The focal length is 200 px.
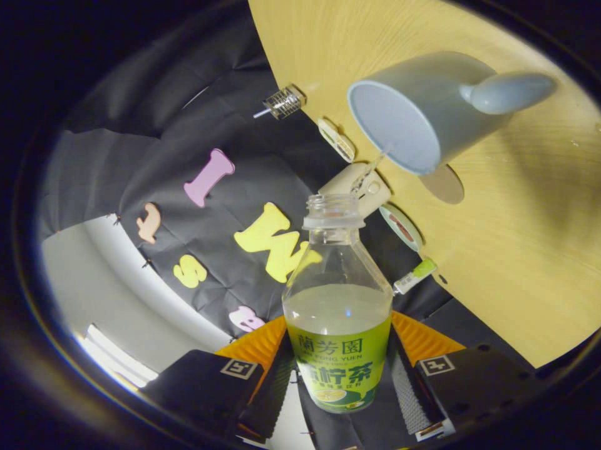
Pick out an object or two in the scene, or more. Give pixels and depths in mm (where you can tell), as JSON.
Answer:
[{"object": "round disc", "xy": [401, 225]}, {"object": "beige block", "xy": [355, 182]}, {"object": "grey-blue cup", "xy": [423, 112]}, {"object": "round tan coaster", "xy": [445, 185]}, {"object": "wooden table", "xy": [535, 263]}, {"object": "green-capped tube", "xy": [415, 275], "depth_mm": 591}]

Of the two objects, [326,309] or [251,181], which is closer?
[326,309]

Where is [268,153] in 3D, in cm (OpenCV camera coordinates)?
(-13.6, -32.3, 75.1)

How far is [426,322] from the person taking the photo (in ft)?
2.67

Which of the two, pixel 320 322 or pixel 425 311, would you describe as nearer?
pixel 320 322

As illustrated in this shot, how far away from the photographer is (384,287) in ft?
0.29

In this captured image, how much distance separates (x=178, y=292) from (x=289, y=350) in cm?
141.2

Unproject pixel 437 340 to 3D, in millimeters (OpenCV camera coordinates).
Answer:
(65, 69, 67)

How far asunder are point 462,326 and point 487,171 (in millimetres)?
994

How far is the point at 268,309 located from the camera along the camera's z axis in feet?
3.37

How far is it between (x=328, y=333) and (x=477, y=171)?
0.881 ft

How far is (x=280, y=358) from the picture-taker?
81 mm

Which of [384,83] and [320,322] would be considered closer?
[384,83]

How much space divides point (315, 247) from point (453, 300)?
1.15 m

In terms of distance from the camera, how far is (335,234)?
0.09 metres

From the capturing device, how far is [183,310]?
1.27 meters

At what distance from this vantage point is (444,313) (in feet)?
2.53

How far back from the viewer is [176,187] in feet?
2.85
